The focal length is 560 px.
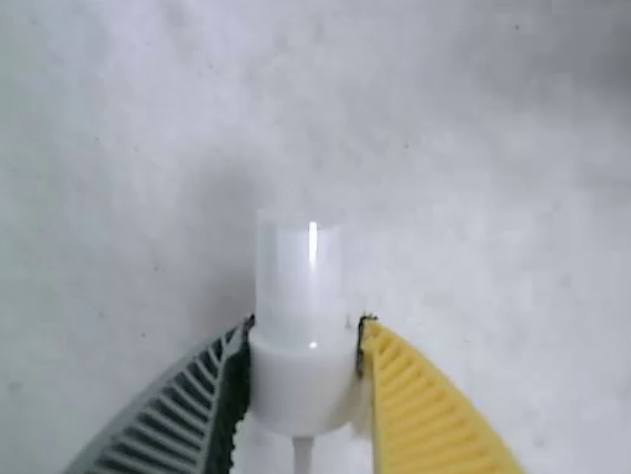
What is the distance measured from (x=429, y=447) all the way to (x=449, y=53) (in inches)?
3.57

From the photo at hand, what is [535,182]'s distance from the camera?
13.3 centimetres

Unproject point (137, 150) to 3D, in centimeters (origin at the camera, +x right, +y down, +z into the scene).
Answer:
(-4.7, -2.3, 14.8)

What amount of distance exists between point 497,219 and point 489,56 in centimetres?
3.9

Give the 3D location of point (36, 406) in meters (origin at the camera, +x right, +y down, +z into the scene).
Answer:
(-0.080, 0.049, 0.160)

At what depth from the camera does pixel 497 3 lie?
0.133 meters

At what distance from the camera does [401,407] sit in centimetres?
10.1

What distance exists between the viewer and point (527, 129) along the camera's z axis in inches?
5.24

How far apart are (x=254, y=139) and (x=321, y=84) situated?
22 mm

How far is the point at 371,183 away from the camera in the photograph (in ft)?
0.457

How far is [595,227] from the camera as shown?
0.131 meters

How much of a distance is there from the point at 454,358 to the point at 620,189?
5.5 centimetres

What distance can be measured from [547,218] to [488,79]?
0.117ft

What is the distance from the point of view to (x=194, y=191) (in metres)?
0.146

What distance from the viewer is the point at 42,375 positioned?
6.25 inches

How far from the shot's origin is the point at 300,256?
0.113 metres

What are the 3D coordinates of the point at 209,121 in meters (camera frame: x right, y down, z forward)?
(-0.027, -0.030, 0.145)
